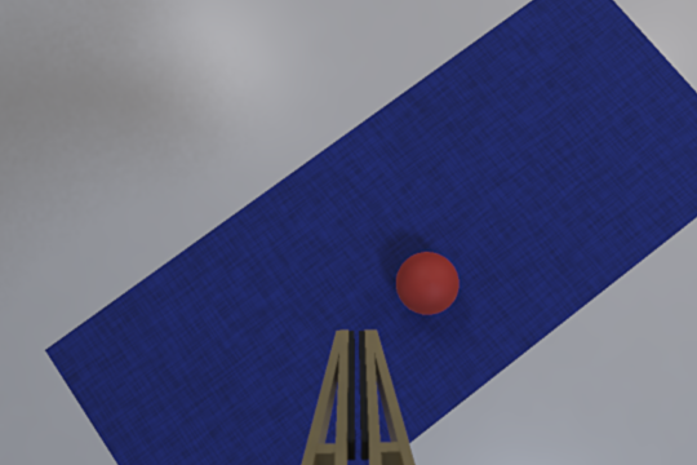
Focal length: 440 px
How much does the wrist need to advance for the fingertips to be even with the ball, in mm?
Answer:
The fingertips would draw level with the ball after a forward move of 163 mm.
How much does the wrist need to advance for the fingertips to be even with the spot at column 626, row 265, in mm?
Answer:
The fingertips would draw level with the spot at column 626, row 265 after a forward move of 202 mm.
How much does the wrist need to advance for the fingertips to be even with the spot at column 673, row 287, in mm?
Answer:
The fingertips would draw level with the spot at column 673, row 287 after a forward move of 191 mm.
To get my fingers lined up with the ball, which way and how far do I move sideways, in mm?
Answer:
The side-to-side move that centers the gripper on the ball is 46 mm right.
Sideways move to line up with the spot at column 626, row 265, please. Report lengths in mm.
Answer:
Relative to the jaws, the side-to-side position of the spot at column 626, row 265 is 199 mm right.
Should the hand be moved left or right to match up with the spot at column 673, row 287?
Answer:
Relative to the gripper, the spot at column 673, row 287 is on the right.
